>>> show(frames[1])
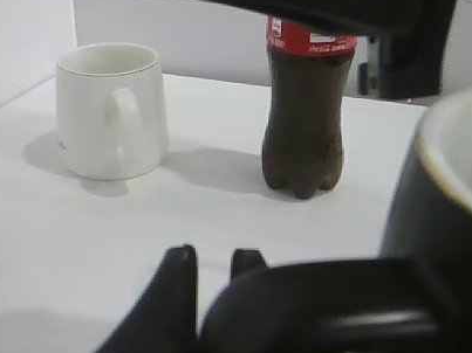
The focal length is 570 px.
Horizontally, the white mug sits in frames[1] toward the left.
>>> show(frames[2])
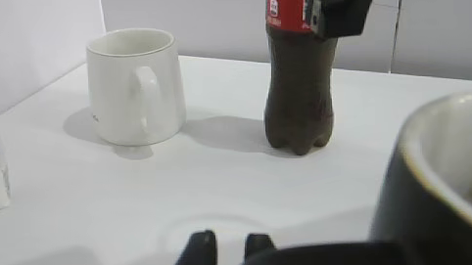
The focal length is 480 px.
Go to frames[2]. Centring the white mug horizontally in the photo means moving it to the right.
